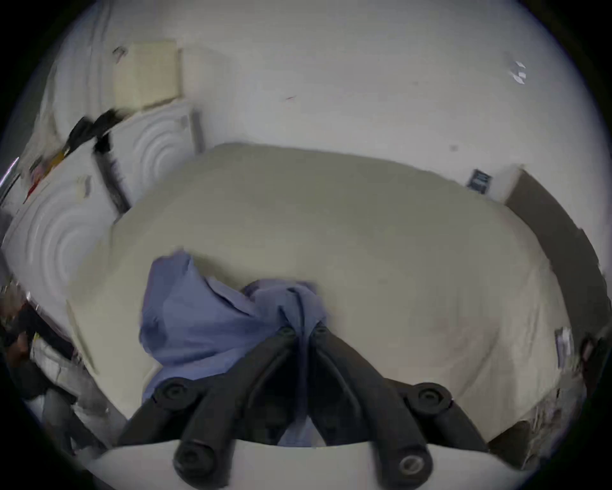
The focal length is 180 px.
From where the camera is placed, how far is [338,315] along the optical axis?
267mm

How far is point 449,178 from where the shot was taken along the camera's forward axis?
0.793m

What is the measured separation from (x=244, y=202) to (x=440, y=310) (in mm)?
520

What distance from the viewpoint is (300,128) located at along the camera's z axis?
2.825 feet

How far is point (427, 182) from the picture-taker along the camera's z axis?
26.22 inches

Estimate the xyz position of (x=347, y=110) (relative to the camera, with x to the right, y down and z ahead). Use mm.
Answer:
(210, -693, 746)

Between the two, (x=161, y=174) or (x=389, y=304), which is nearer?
(x=389, y=304)

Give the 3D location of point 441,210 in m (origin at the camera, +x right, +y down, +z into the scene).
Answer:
(0.465, -0.122, 0.503)

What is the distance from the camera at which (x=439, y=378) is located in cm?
18.1

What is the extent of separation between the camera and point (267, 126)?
34.59 inches

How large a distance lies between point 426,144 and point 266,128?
0.909m

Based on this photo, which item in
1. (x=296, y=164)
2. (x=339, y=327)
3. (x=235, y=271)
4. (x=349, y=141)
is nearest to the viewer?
(x=339, y=327)

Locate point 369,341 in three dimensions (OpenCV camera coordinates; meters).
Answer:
(0.094, 0.144, 0.237)

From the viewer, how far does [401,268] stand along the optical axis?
33.0 centimetres

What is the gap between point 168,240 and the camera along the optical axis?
14.28 inches

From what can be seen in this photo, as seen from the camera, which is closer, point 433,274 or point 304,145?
point 433,274

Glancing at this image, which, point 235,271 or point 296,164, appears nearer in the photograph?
point 235,271

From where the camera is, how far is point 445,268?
1.085 ft

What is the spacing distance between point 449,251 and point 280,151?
81.4 centimetres

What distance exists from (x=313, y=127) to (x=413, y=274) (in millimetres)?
893

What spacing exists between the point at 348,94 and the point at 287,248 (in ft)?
2.847

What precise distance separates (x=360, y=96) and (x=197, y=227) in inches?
36.69

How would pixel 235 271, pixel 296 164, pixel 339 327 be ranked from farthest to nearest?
pixel 296 164, pixel 235 271, pixel 339 327
